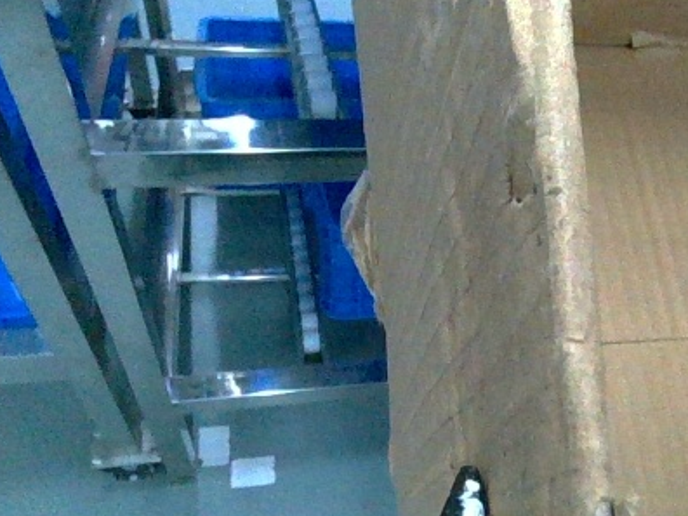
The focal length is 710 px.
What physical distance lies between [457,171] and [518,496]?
4.9cm

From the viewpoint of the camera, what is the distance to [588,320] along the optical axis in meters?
0.065

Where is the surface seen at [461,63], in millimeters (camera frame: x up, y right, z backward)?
(28, 17, -102)

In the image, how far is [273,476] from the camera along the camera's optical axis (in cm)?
100.4

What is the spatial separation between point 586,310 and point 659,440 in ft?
0.698

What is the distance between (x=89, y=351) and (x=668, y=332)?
2.070 feet

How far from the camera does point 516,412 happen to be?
7.7 centimetres

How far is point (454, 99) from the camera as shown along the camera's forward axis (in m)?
0.107

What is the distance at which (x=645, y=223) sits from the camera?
28.7 centimetres

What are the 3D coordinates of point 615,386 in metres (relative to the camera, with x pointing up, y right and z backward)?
(-0.049, 0.103, -0.254)

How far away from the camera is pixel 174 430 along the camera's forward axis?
2.955 ft

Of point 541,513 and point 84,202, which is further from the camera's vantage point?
point 84,202

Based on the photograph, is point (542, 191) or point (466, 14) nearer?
point (542, 191)

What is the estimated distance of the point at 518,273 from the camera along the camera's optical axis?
0.251 feet

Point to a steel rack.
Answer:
(200,148)

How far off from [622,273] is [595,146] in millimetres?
61

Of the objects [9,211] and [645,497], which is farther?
[9,211]

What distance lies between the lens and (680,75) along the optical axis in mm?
325
